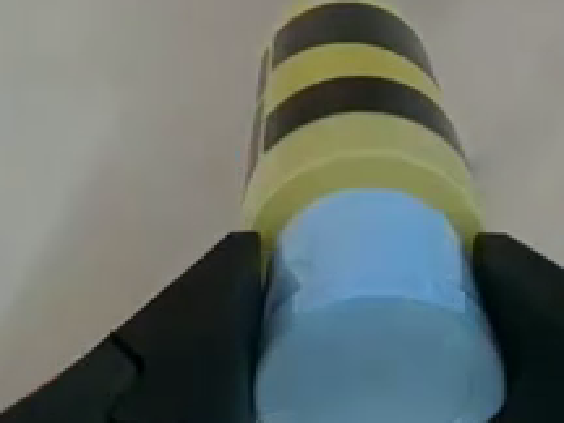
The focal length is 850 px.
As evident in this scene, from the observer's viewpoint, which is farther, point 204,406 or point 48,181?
point 48,181

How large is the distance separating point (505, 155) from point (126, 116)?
0.537ft

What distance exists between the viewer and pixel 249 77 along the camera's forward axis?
0.341 m

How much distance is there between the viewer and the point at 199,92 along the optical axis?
34.1cm

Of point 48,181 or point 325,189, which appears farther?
point 48,181

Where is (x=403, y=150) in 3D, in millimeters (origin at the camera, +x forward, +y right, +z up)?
(111, 16, 8)

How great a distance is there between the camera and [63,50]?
1.075 feet

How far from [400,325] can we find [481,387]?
0.038 ft

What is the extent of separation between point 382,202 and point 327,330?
0.065ft

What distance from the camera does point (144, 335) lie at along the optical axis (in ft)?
0.252

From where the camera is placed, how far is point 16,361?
1.216 feet

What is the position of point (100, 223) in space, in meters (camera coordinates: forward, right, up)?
(0.354, -0.076, -0.004)

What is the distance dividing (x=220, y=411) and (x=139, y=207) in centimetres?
28.6

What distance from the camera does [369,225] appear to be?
9.9 cm

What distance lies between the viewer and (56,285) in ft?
1.185

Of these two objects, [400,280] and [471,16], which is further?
[471,16]

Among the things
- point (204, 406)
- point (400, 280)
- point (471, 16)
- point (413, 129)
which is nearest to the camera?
point (204, 406)

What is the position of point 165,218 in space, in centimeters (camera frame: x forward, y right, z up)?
(35.8, -4.9, -0.2)

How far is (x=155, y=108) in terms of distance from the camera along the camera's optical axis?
341 millimetres

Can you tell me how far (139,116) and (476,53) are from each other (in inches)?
5.62

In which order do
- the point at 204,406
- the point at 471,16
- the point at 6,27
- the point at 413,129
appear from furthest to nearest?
the point at 471,16 > the point at 6,27 > the point at 413,129 > the point at 204,406

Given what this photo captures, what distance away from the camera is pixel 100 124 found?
340 millimetres
